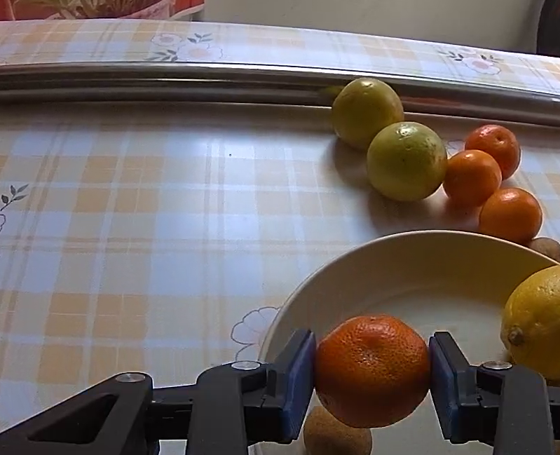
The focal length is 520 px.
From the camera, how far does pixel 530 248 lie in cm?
26.6

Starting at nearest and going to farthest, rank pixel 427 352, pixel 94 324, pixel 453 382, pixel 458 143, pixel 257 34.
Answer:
pixel 453 382
pixel 427 352
pixel 94 324
pixel 458 143
pixel 257 34

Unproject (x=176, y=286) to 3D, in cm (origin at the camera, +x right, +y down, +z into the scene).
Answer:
(-5.1, 2.8, 25.3)

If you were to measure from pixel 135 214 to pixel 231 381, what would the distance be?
0.659 feet

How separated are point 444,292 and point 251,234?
0.346 feet

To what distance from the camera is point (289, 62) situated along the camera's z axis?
1.399ft

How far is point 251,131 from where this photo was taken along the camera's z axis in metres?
0.347

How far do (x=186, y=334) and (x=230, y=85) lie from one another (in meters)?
0.186

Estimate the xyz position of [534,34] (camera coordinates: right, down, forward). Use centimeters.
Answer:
(81.2, -64.0, 148.5)

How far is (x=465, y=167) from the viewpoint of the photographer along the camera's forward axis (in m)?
0.299

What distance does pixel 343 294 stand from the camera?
0.776ft

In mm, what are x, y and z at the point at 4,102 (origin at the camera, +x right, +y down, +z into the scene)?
(-203, -87, 335)

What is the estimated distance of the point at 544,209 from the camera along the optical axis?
0.324m

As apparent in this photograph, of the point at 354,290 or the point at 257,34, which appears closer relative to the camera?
the point at 354,290

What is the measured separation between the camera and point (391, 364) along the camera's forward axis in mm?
127

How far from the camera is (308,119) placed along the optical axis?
36.3 cm

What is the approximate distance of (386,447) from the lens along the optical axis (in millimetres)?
199

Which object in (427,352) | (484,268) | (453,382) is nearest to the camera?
(453,382)

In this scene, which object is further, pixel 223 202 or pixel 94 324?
pixel 223 202

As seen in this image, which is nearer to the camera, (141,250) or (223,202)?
(141,250)

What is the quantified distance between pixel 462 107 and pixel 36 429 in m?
0.368

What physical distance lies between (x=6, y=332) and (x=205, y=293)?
3.98 inches

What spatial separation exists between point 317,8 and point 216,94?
1.209m
